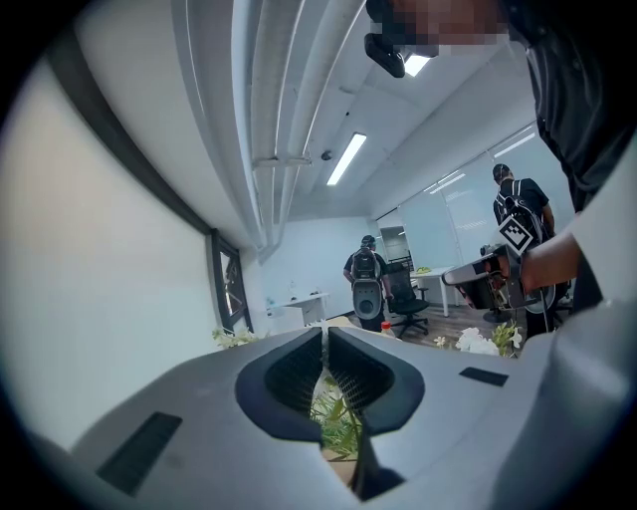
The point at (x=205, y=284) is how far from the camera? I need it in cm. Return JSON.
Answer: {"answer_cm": 104}
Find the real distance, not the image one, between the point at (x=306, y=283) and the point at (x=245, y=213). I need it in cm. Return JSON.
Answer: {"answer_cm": 191}
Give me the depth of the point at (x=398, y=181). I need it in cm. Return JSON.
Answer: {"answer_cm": 281}
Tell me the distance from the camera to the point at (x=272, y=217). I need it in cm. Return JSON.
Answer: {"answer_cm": 180}
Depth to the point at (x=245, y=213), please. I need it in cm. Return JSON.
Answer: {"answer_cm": 153}
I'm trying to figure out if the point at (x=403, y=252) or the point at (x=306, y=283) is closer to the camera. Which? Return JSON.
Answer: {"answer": "point at (x=306, y=283)"}
